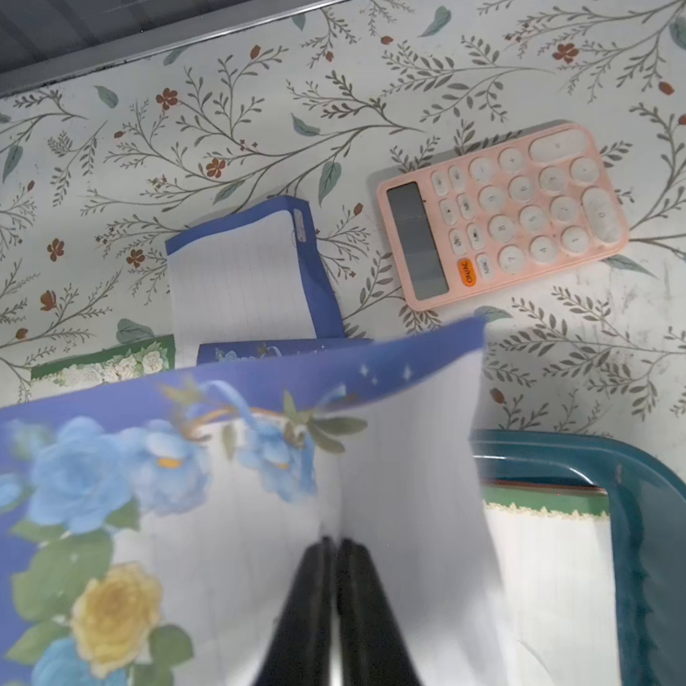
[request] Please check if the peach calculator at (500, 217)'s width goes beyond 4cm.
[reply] yes
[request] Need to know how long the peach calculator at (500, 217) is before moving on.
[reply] 14.1cm
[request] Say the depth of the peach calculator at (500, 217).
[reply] 26.3cm
